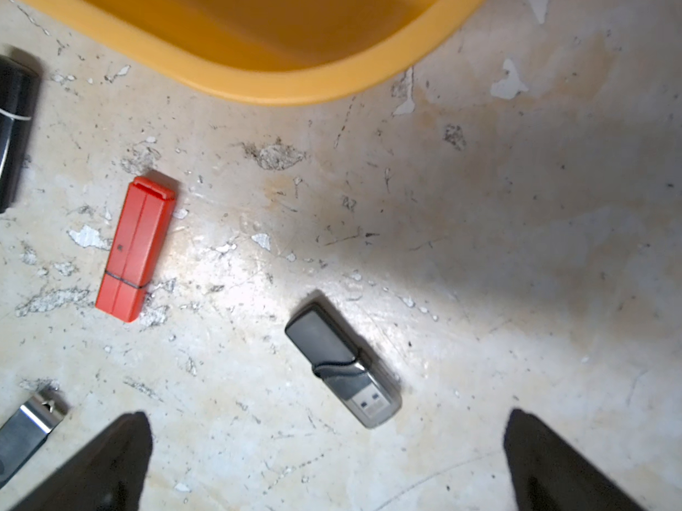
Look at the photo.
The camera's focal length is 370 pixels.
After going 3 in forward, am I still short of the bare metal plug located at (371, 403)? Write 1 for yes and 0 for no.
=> 0
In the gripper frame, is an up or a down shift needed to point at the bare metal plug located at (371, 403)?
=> down
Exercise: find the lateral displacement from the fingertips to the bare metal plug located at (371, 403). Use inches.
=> right: 0.9
